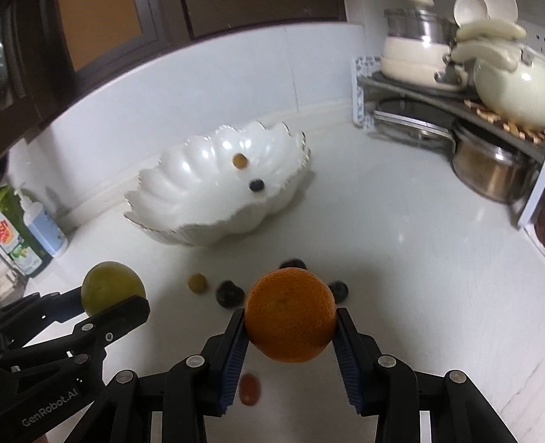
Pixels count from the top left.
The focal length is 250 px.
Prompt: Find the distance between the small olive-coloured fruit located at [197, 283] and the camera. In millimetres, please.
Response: Approx. 258 millimetres

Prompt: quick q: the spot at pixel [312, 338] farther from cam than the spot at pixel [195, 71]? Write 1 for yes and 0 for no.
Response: 0

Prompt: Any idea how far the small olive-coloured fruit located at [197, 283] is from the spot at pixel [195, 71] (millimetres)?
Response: Approx. 383 millimetres

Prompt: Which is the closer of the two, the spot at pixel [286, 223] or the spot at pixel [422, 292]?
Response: The spot at pixel [422, 292]

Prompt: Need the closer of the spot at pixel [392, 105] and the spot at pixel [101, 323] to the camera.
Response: The spot at pixel [101, 323]

